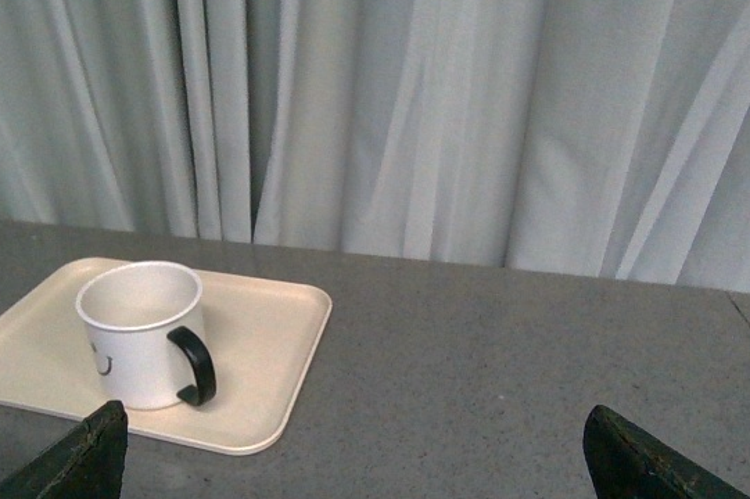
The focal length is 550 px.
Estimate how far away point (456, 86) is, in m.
0.532
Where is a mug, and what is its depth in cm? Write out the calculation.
Pixel: (139, 309)
Endpoints: (134, 264), (155, 408)
Apparent size = sqrt((155 - 134)**2 + (408 - 264)**2) = 146 px
Real size ~ 12.2 cm
Depth = focal length * real size / apparent size = 550 * 12.2 / 146 = 46.0 cm
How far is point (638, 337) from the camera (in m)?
0.527
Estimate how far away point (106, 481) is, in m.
0.089
